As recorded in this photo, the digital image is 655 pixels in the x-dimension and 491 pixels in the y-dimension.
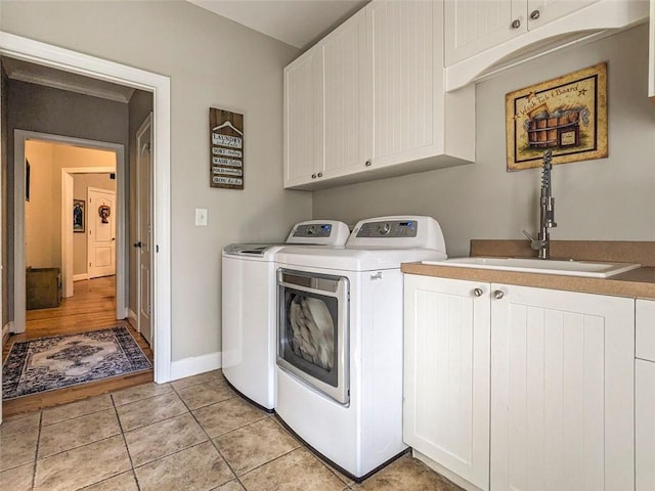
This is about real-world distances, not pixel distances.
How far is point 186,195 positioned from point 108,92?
7.55 ft

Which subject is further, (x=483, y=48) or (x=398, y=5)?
(x=398, y=5)

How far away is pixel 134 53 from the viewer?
213 cm

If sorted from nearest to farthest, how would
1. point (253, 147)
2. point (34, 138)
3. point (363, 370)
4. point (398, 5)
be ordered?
1. point (363, 370)
2. point (398, 5)
3. point (253, 147)
4. point (34, 138)

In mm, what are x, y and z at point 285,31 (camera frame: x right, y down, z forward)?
(-329, -1659, 2631)

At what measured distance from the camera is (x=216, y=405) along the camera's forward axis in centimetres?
192

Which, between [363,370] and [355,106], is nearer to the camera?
[363,370]

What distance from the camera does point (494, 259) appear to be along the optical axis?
1663mm

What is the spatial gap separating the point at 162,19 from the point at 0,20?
834 millimetres

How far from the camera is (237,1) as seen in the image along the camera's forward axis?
230 cm

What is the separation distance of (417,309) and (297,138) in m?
1.75

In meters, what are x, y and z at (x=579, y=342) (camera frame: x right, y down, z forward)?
(0.71, 0.27, 0.96)

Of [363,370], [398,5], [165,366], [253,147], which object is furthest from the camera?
[253,147]

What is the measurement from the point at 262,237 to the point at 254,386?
1190 mm

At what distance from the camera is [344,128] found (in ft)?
7.20

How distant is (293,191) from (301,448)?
77.1 inches

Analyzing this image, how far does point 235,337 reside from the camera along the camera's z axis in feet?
6.72

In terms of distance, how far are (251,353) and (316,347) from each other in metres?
0.54

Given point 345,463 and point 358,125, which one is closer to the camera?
point 345,463

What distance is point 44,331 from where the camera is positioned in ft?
10.8

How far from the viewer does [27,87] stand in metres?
3.35

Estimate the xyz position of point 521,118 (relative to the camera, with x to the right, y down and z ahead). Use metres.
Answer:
(0.95, -0.62, 1.66)

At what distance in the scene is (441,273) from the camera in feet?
4.24
